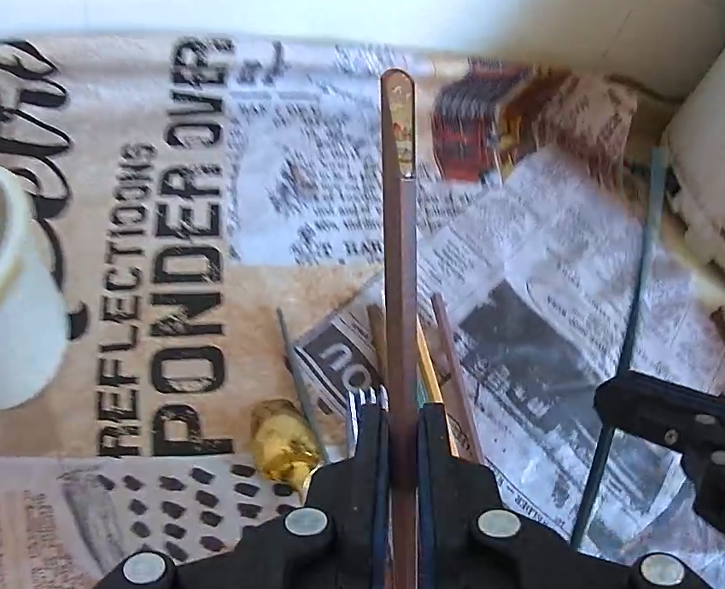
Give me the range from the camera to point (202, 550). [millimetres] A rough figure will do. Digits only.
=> 213
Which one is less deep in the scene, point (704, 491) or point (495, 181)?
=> point (704, 491)
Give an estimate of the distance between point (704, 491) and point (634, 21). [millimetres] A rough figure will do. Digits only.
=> 425
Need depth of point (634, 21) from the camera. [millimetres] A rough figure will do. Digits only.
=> 375
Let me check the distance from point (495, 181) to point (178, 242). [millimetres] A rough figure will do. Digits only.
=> 235
